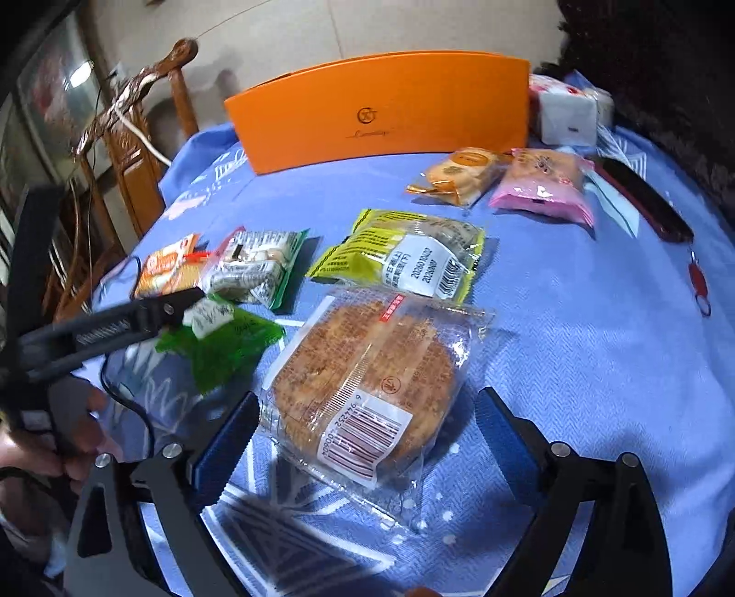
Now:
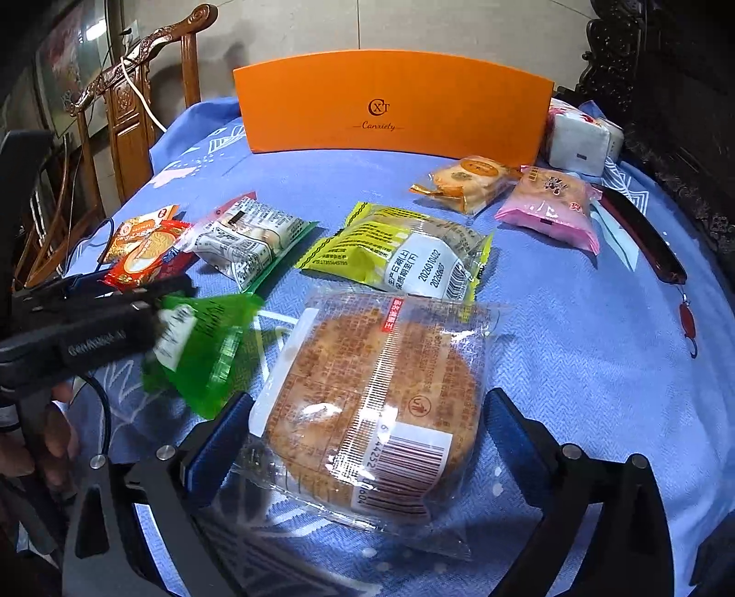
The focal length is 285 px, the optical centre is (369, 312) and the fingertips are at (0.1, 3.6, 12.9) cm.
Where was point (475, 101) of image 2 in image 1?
[458, 94]
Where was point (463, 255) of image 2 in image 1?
[458, 249]
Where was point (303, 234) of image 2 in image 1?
[300, 245]
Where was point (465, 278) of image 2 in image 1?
[459, 271]
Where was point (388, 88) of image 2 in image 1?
[374, 95]
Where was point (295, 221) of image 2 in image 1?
[290, 234]
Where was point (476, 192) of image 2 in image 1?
[468, 183]
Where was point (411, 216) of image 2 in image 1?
[408, 217]
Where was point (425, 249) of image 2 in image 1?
[417, 248]
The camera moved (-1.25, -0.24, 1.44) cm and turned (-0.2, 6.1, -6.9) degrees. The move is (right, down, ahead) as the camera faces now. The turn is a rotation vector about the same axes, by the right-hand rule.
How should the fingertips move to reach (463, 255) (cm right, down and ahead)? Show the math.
Match in image 1: (458, 249)
Lens distortion: small
Corrected for the turn = (458, 249) rotated by (0.2, -6.1, 6.9) degrees = (432, 259)
Shift in x = 432 - 463 = -31 px
Pixels from centre = 432 - 369 = 63 px
Depth = (focal length * move right - pixels from centre * move ahead) / shift = (285 * (-1.25) - 63 * 1.44) / (-31) = (-356.25 - 90.72) / (-31) = -446.97 / (-31) = 14.4 cm
Right of the camera ≈ 5.1 cm
Down from the camera ≈ -3.1 cm
Offset = (right, down, depth) - fingertips = (5.1, -3.1, 14.4) - (0.1, 3.6, 12.9) = (5.0, -6.7, 1.5) cm
Would closing now pinch that exact spot? no
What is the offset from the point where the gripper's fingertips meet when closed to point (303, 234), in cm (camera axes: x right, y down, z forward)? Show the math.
Match in image 1: (300, 245)
Lens distortion: too large to triangulate
Estimated depth ≈ 17.2 cm
Right of the camera ≈ -4.2 cm
Down from the camera ≈ -4.9 cm
Offset = (right, down, depth) - fingertips = (-4.2, -4.9, 17.2) - (0.1, 3.6, 12.9) = (-4.3, -8.5, 4.3) cm
Would closing now pinch that exact spot? no
